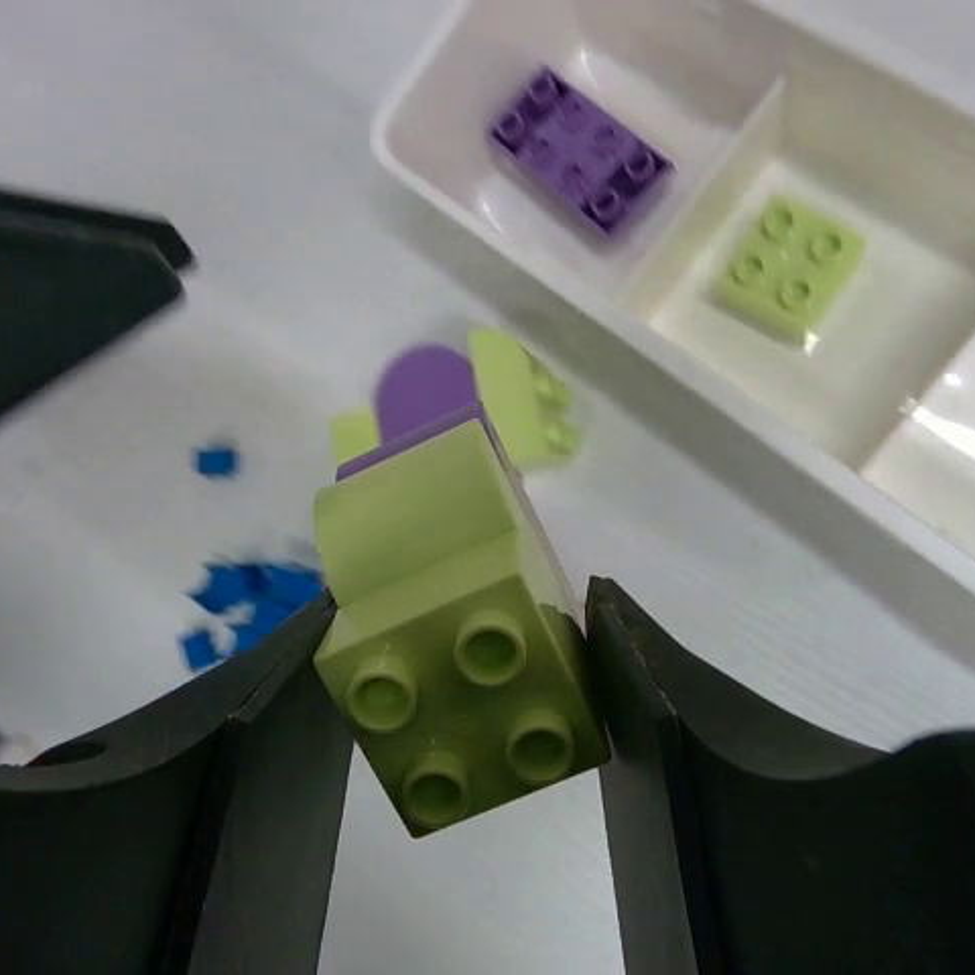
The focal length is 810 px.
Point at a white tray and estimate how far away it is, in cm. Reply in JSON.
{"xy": [957, 427], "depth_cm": 24.1}
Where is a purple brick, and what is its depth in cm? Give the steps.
Pixel: (583, 157)
Opposite edges: (549, 193), (611, 115)
Span in the image = sqrt((611 - 549)**2 + (193 - 115)**2) = 100 px
True span ~ 3.2 cm
Distance from the camera = focal length * true span / span in the image = 810 * 3.2 / 100 = 25.9 cm
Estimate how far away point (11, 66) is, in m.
0.40
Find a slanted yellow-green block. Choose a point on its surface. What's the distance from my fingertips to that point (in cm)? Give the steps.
Where the fingertips would meet: at (475, 597), depth ~ 14.9 cm
Slanted yellow-green block: at (525, 401), depth ~ 26.0 cm
Forward = object depth - fingertip depth = 26.0 - 14.9 = 11.1 cm
Right of the fingertips ~ 1.2 cm
Down from the fingertips ~ -4.9 cm
Total distance = sqrt(forward**2 + right**2 + down**2) = sqrt(11.1**2 + 1.2**2 + (-4.9)**2) = 12.2 cm
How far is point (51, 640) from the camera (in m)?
0.36
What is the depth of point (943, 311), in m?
0.24
